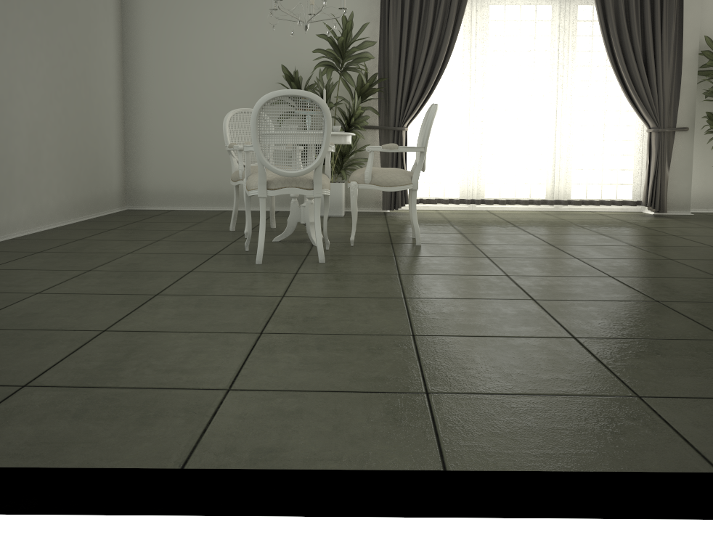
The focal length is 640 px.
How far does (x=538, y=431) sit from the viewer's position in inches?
66.3

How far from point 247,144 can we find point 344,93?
10.8 ft

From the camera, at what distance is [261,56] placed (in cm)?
698

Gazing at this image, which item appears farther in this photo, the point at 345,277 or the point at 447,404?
the point at 345,277

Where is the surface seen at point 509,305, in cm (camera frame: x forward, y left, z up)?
(298, -70, -17)

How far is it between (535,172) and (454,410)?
5.77 metres

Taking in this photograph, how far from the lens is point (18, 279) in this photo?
136 inches

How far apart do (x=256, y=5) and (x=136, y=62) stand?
1498 millimetres

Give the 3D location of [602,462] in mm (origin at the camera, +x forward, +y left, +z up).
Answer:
(1530, -565, -444)

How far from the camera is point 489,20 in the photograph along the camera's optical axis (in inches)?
269

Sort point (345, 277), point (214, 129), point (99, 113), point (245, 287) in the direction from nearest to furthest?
point (245, 287) < point (345, 277) < point (99, 113) < point (214, 129)

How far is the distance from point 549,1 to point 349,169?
2848 mm

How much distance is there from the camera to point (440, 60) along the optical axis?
21.9 ft

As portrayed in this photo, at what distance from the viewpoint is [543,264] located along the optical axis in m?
4.03

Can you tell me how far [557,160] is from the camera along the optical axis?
7106 millimetres

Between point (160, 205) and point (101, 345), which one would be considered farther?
point (160, 205)

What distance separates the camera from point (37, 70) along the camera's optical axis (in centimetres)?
522

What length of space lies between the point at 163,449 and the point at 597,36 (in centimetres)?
675

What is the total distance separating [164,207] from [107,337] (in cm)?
512

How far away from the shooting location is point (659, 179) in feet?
22.3

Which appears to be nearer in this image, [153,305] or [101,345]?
[101,345]

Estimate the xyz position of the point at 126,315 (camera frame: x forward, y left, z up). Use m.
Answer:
(2.75, 0.98, -0.20)

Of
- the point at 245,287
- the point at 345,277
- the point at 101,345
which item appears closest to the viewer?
the point at 101,345
